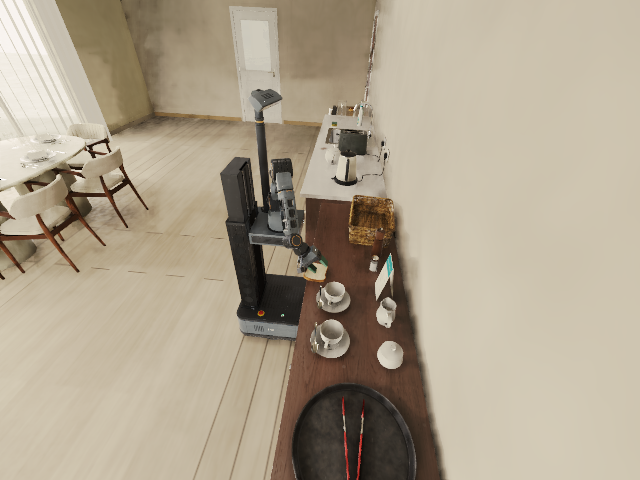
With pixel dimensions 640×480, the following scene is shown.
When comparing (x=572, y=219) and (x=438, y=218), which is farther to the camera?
(x=438, y=218)

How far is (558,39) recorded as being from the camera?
0.487 metres

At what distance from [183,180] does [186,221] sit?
3.660ft

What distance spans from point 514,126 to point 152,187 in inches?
168.13

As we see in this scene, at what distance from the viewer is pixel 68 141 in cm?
306.0

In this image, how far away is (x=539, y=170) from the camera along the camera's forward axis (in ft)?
1.659

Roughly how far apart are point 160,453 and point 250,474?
1.674ft

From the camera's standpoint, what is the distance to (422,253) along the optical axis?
113.1 centimetres

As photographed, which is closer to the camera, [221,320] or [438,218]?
[438,218]

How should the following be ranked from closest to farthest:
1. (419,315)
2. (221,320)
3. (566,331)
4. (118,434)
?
(566,331) < (419,315) < (118,434) < (221,320)

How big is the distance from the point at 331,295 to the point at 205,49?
21.339 ft

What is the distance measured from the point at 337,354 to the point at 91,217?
3564 millimetres

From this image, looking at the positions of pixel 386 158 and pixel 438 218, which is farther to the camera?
pixel 386 158

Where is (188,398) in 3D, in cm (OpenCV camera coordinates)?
(-81.9, 98.7, 174.7)

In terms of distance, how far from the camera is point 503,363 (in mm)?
559

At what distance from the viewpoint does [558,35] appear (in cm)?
48.8

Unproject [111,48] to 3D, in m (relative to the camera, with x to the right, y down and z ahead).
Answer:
(-3.894, -3.576, 5.238)

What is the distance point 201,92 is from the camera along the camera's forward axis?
6196 mm

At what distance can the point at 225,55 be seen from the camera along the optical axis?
18.771 feet

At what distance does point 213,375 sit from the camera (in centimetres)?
186.4

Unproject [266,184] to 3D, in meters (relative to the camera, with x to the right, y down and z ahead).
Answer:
(-0.323, -0.335, 1.694)

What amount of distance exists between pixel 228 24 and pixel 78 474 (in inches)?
263.06

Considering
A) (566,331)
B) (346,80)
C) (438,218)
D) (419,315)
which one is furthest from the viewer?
(346,80)
